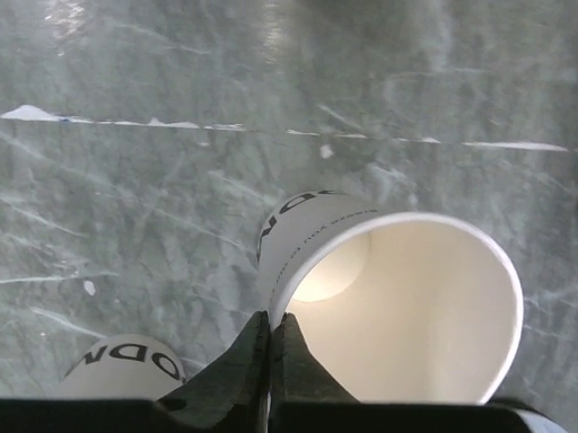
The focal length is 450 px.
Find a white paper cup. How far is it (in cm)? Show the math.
Position in the image: (124, 365)
Edge pixels: (74, 365), (181, 368)
Apparent size = √((181 - 74)² + (368 - 365)²) = 107 px
Real size ≈ 5.3 cm
Depth = focal length · real size / apparent size = 450 · 5.3 / 107 = 22.3 cm
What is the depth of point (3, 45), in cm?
19.0
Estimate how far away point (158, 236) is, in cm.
23.0
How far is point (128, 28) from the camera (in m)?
0.194
